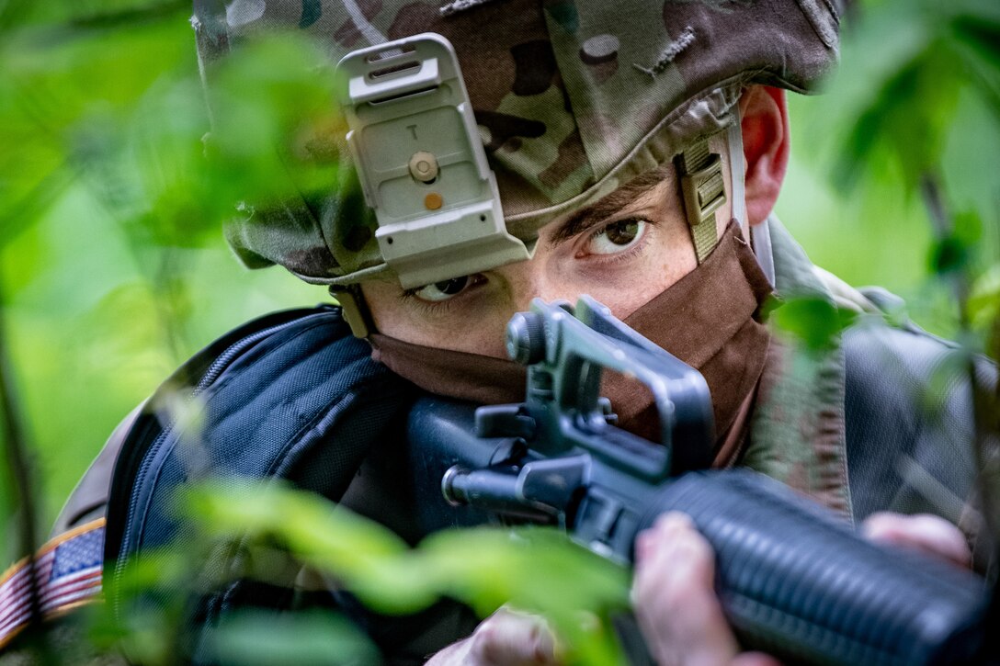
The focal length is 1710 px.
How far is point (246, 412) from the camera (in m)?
0.690
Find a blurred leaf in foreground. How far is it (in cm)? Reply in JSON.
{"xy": [431, 563], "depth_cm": 38.2}
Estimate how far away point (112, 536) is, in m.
0.686
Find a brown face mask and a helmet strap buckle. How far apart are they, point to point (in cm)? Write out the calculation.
Brown face mask: pixel (666, 321), depth ≈ 60.8 cm
Helmet strap buckle: pixel (701, 194), depth ≈ 62.6 cm
Gap across the image ≈ 4.9 cm
Depth gap = 62.6 - 60.8 = 1.8 cm
Distance = √(gap across the image² + depth gap²) = √(4.9² + 1.8²) = 5.2 cm
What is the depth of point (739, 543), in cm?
41.8
